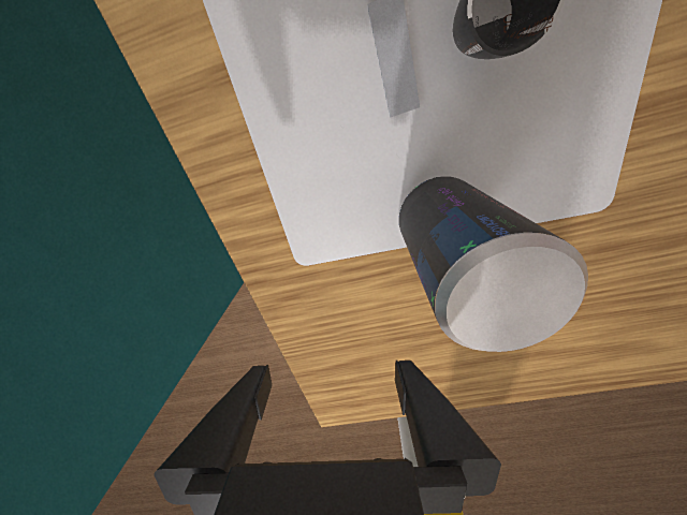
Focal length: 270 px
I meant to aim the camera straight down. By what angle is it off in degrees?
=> approximately 28 degrees
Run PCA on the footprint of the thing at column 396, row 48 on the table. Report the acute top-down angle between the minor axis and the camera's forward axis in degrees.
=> approximately 73 degrees
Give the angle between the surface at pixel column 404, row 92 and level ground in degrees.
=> approximately 0 degrees
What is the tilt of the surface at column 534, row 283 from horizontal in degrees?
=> approximately 0 degrees
